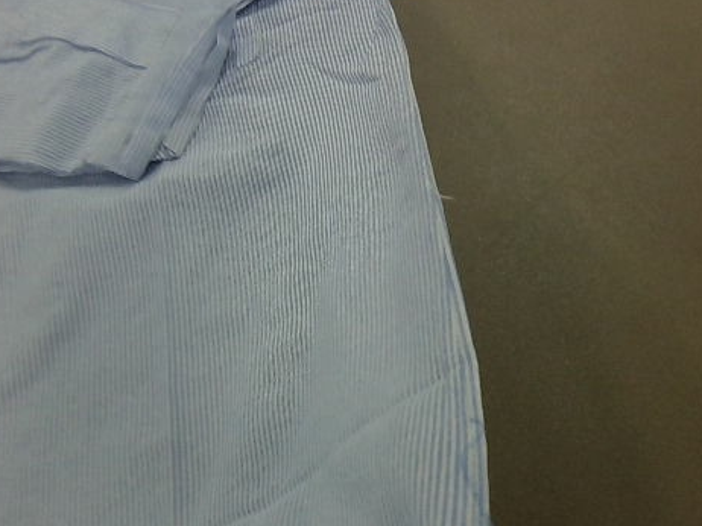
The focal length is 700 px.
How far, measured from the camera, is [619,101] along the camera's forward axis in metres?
0.346

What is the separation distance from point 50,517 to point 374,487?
154mm

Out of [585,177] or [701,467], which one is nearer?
[701,467]

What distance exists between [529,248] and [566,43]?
0.128 m

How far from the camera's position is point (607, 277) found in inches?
11.92

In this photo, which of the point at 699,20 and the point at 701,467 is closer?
the point at 701,467

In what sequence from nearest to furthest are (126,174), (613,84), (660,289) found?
(660,289) → (613,84) → (126,174)

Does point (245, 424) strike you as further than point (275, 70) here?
No

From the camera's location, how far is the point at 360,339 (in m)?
0.306

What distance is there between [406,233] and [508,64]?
0.119m

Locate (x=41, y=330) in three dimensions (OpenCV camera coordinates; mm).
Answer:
(-149, 33, 349)

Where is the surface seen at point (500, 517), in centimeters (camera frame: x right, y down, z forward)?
(5.7, 9.7, 26.4)

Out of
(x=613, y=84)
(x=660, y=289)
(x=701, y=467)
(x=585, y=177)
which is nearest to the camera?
(x=701, y=467)

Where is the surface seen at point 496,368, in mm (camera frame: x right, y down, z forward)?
(61, 45, 294)

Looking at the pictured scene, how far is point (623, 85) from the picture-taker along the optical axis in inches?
13.79

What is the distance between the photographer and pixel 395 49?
392mm

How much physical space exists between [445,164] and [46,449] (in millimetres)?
227

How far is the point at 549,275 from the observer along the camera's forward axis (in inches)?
12.17

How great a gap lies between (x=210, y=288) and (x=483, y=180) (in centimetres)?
14.2

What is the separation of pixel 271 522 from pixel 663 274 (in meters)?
0.194

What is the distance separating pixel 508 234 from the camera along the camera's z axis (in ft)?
1.062

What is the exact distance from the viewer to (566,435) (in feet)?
0.901

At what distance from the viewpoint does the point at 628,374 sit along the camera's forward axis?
0.920 ft
